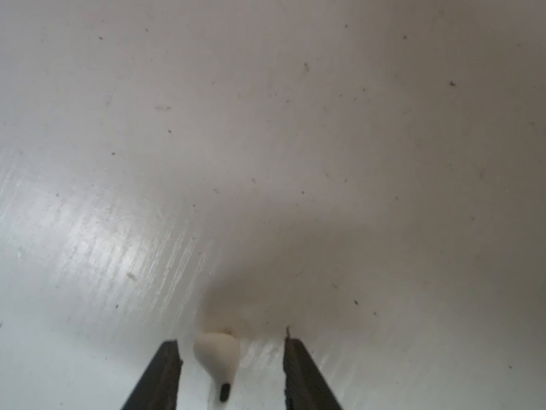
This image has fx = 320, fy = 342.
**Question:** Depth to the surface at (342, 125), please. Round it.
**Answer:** Its depth is about 4 in.

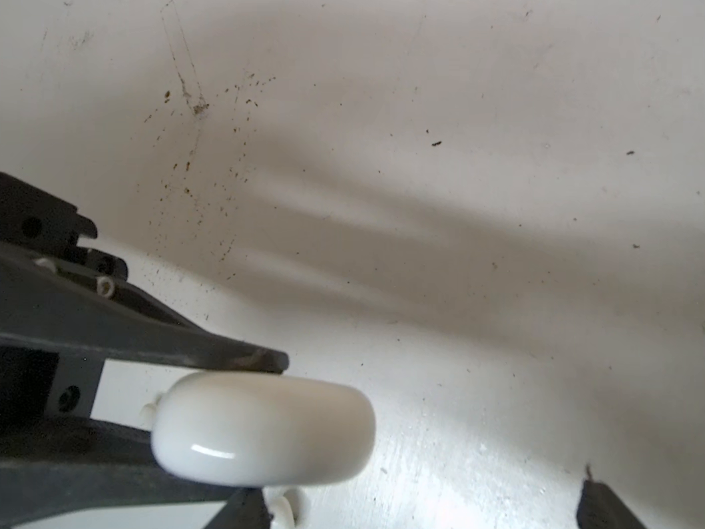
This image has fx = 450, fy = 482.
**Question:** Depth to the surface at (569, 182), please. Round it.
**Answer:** Its depth is about 6 in.

